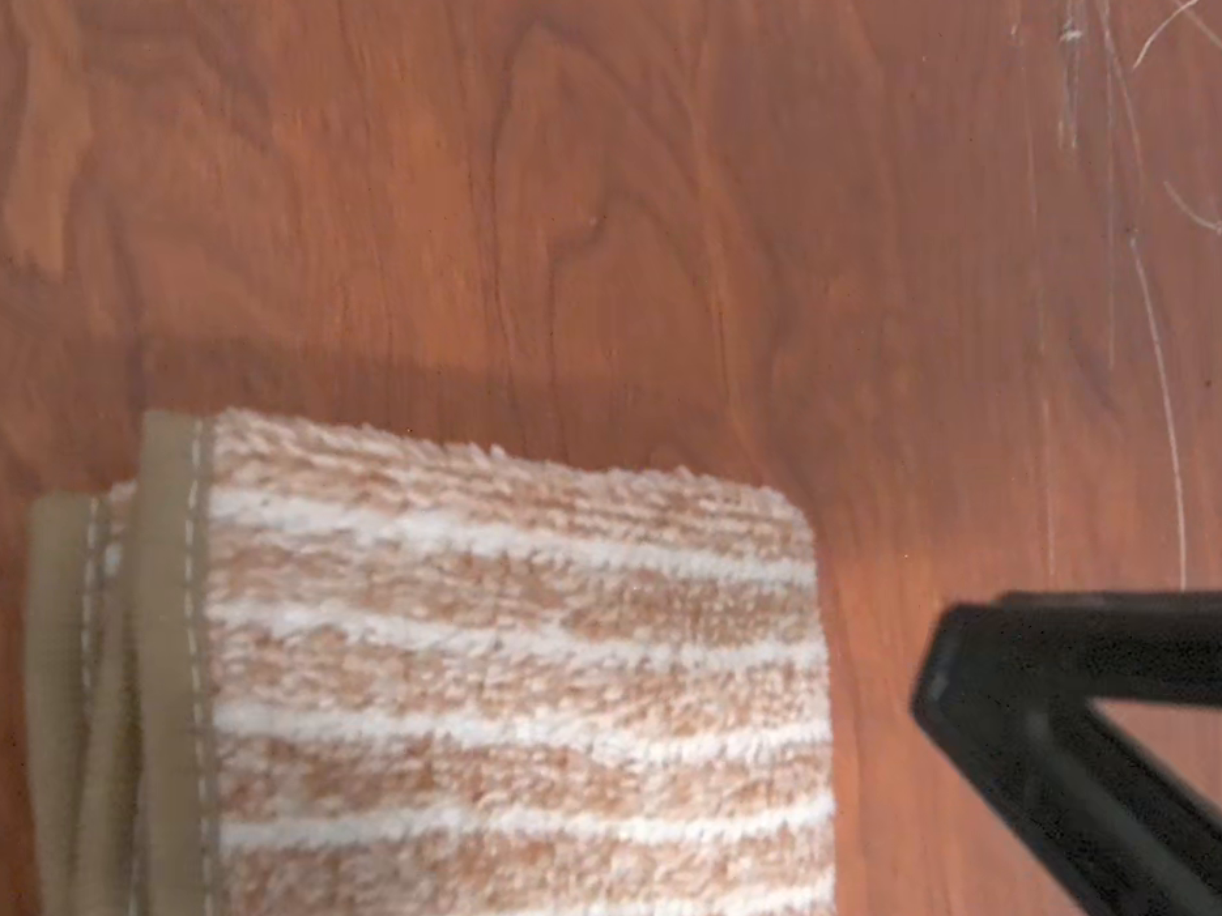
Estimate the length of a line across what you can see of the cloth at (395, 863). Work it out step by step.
Physical span ≈ 12.4 cm
Endpoints: (39, 872), (831, 854)
Span in pixels = √((831 − 39)² + (872 − 854)²) = 792 px
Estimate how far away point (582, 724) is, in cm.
13.1
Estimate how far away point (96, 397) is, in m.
0.118
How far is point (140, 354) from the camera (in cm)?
12.1
